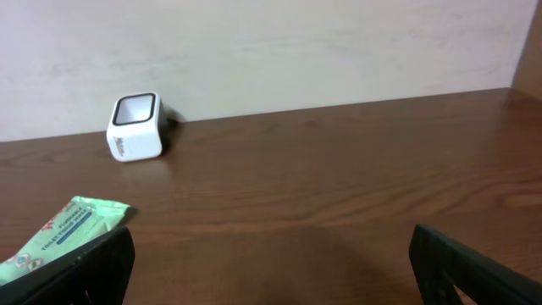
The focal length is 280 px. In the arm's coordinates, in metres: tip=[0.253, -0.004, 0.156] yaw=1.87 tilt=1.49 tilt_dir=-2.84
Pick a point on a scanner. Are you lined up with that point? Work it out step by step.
Scanner: at (135, 127)
Spot straight below the gripper: below the picture
Error right in the picture ≈ -0.237 m
Error up in the picture ≈ 0.357 m
Picture right, in the arm's axes = (cos(yaw), sin(yaw)) = (cos(1.87), sin(1.87)) = (-0.295, 0.956)
Picture up, in the arm's axes = (-sin(yaw), cos(yaw)) = (-0.956, -0.295)
Move = error right × picture right + error up × picture up = -0.237 × (-0.295, 0.956) + 0.357 × (-0.956, -0.295) = (-0.271, -0.332) m
New position = tip + move = (0.253, -0.004) + (-0.271, -0.332) = (-0.018, -0.336) m
Length of the move = √((-0.271)² + (-0.332)²) = 0.429 m
Lined up (within 0.02 m)? 0.429 ≥ 0.02, so no
